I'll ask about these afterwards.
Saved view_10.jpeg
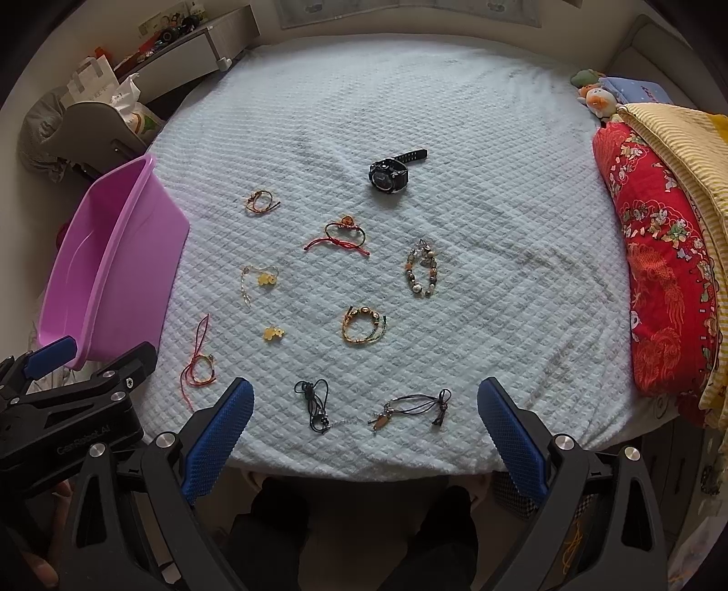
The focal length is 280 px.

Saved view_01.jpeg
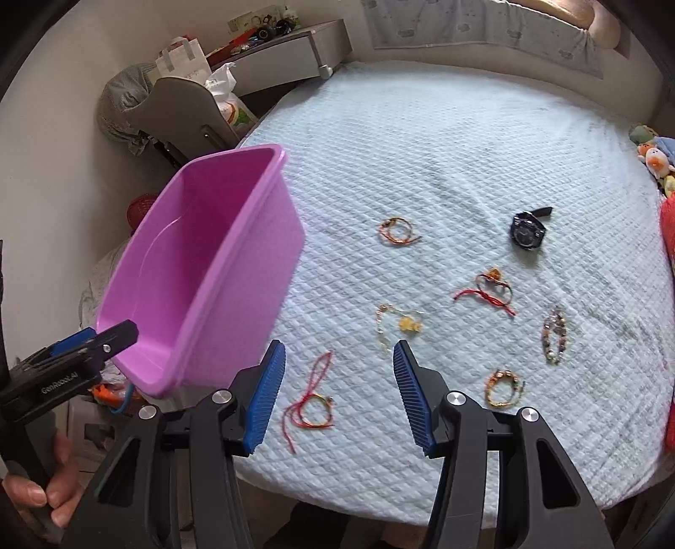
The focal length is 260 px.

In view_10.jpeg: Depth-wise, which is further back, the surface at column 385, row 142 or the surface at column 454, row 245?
Looks like the surface at column 385, row 142.
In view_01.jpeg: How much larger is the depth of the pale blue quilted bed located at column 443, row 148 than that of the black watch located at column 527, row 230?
About 16.0 cm.
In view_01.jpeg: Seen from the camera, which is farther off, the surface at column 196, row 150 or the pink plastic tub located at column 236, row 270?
The surface at column 196, row 150 is the more distant one.
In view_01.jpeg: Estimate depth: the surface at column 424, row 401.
Looks like 8.2 cm.
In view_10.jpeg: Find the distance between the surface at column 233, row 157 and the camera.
Somewhere near 52.1 cm.
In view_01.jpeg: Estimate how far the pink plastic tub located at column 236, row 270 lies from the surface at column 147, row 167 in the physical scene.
Looks like 134.8 cm.
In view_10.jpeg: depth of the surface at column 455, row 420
That's 34.3 cm.
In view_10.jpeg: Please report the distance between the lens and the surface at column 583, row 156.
Somewhere near 48.0 cm.
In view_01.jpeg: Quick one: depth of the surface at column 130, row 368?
I'd estimate 21.7 cm.
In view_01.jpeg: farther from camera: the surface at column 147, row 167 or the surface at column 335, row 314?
The surface at column 147, row 167, it's more distant.
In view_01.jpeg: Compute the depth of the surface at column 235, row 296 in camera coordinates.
Depth: 29.0 cm.
